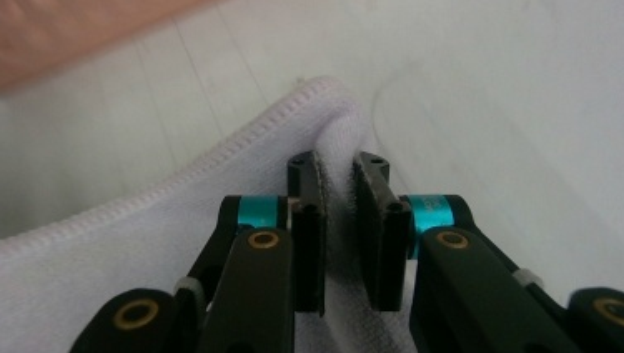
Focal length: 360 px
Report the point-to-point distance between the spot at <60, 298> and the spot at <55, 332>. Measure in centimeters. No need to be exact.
1

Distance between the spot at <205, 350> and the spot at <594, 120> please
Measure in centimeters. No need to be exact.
16

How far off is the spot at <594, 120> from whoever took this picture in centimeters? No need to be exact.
14

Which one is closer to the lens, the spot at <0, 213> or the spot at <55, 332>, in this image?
spot at <55, 332>

